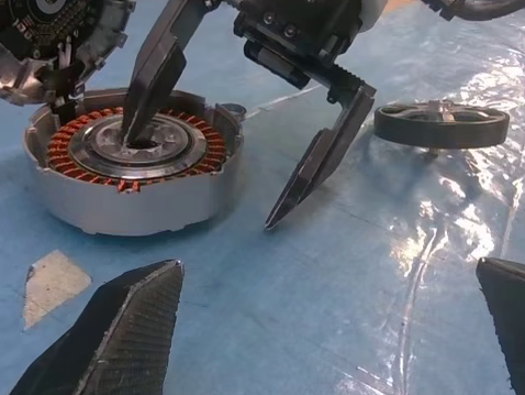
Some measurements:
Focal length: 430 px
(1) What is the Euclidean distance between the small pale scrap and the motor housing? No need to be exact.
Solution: 5 cm
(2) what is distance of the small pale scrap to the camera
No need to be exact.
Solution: 17 cm
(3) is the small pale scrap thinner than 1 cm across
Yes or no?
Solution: no
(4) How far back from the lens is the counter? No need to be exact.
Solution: 17 cm
